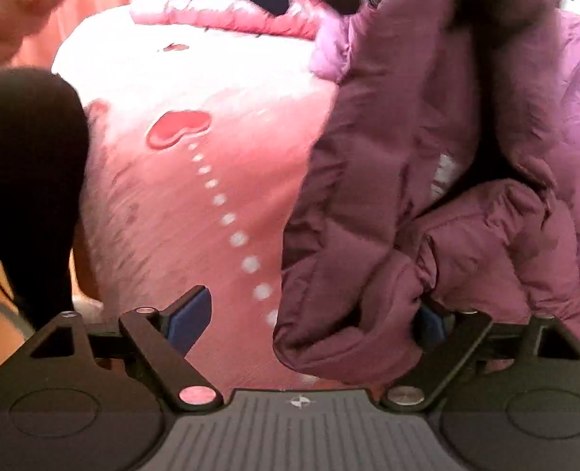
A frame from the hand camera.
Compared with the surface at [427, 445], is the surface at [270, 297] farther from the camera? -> Yes
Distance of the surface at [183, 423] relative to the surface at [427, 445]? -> Approximately 0.040 metres
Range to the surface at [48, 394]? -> Approximately 0.051 metres
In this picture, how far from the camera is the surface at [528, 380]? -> Approximately 0.052 metres
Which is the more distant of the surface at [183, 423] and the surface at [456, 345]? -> The surface at [456, 345]
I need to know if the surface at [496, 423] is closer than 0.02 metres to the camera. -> No
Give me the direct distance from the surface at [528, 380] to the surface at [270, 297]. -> Approximately 0.120 metres
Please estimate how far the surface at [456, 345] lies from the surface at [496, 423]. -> Approximately 0.029 metres
